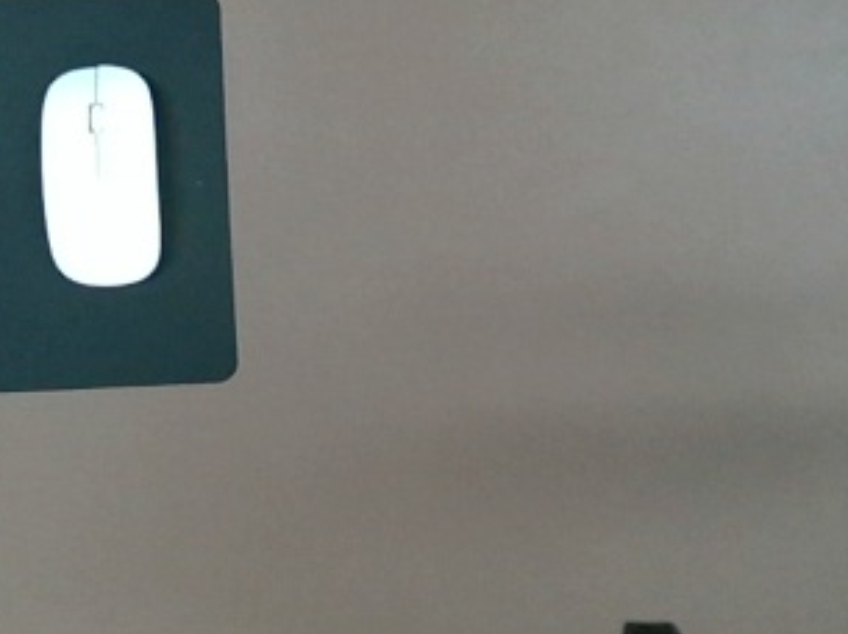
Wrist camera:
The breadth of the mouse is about 6 centimetres.
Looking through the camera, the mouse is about 55 centimetres away.
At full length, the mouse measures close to 11 centimetres.
